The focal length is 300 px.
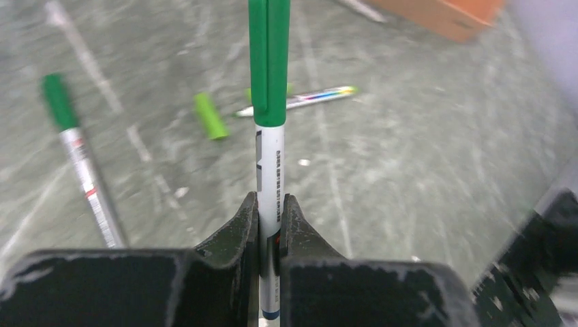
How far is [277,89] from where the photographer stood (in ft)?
0.300

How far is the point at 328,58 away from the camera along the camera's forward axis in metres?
0.315

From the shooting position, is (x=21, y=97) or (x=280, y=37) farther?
(x=21, y=97)

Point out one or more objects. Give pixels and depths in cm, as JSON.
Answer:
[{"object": "pale pen", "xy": [270, 164], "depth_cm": 10.3}, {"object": "loose green cap", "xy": [210, 116], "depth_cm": 24.4}, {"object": "uncapped pen", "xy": [300, 100], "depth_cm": 28.9}, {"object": "green pen cap", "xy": [269, 61], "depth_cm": 8.7}]

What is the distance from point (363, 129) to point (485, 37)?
0.293 meters

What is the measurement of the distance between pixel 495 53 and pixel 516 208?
23.1cm

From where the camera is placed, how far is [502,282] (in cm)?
34.7

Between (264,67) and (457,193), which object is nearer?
(264,67)

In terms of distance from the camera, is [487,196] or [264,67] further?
[487,196]

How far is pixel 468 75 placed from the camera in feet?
1.322

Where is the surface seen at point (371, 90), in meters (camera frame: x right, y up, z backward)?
(0.093, 0.083, -0.329)

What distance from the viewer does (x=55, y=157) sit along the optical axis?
206 millimetres

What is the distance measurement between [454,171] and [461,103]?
0.098 metres

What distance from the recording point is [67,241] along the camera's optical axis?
199 mm

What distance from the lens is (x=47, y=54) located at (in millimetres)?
216

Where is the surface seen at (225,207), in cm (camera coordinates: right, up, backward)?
(-5.2, -3.5, -24.4)

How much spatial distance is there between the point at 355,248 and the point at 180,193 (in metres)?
0.168

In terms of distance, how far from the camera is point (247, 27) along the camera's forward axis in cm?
28.5
